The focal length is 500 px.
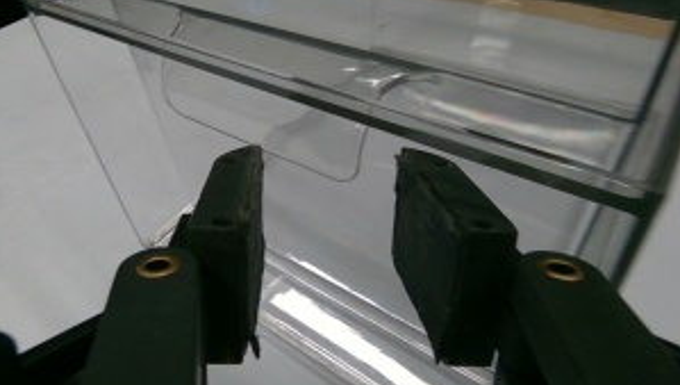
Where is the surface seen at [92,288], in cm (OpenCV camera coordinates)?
(-10.2, 3.9, 19.5)

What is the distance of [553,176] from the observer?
6.6 centimetres

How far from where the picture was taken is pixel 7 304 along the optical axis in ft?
0.62

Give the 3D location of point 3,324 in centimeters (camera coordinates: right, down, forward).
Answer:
(-13.3, 5.3, 18.4)

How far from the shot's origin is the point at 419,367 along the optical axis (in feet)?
0.55

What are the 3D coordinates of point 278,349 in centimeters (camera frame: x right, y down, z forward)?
(-2.2, 5.5, 17.4)

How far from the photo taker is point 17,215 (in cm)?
22.6

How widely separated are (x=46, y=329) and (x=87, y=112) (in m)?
0.09

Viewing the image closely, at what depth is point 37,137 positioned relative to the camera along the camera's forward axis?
0.27 meters

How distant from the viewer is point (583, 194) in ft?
0.22

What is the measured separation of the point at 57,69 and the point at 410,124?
0.410 ft

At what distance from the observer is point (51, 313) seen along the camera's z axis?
187 mm

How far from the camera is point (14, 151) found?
262 mm

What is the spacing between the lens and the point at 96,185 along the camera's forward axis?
23.9cm

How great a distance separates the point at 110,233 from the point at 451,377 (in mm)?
154

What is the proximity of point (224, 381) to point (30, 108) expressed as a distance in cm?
23.4

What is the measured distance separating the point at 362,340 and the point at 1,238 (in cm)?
17.4
